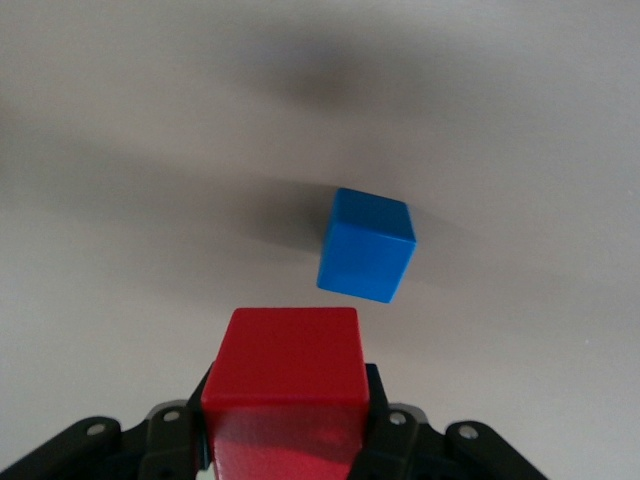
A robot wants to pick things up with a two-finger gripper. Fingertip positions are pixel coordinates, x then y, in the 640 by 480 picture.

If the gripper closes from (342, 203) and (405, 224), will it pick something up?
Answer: No

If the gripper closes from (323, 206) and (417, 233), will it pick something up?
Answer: Yes

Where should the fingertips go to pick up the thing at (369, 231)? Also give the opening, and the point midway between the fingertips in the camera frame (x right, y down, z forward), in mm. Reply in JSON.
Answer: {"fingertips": [[308, 217], [422, 245]], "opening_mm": 78, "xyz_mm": [29, -6, 255]}

